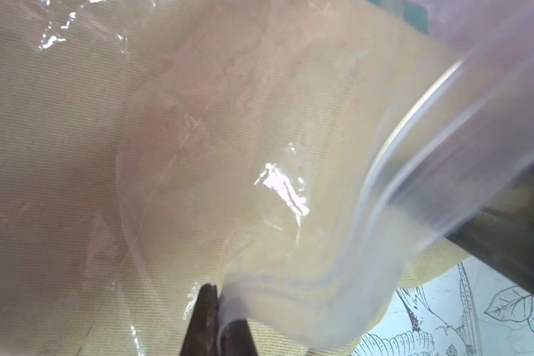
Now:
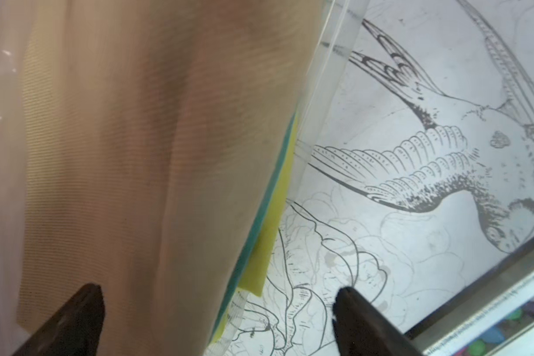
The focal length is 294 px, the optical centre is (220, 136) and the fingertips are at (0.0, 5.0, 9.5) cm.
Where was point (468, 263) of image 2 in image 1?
out of view
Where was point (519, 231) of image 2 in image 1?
out of view
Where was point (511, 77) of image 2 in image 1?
[468, 310]
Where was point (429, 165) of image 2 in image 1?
out of view
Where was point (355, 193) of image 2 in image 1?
out of view
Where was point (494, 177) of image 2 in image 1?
out of view
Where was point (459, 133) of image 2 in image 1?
[431, 339]
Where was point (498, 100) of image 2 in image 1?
[457, 324]
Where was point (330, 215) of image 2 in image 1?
out of view
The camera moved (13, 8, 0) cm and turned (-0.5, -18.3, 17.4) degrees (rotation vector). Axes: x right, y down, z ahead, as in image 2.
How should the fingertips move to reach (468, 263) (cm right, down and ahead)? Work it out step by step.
In image 1: out of view, so can't triangulate
Depth by eye: about 15.7 cm
Right of the camera: about 13.3 cm
Down from the camera: about 6.3 cm
Offset = (right, down, depth) - fingertips = (13.3, 6.3, 15.7) - (0.0, 5.0, 9.5) = (13.3, 1.3, 6.2) cm
Between the fingers? no
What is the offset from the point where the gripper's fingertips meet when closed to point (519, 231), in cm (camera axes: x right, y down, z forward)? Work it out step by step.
In image 1: out of view, so can't triangulate
Depth by eye: about 15.1 cm
Right of the camera: about 15.4 cm
Down from the camera: about 4.6 cm
Offset = (right, down, depth) - fingertips = (15.4, 4.6, 15.1) - (0.0, 5.0, 9.5) = (15.4, -0.4, 5.6) cm
Between the fingers? no
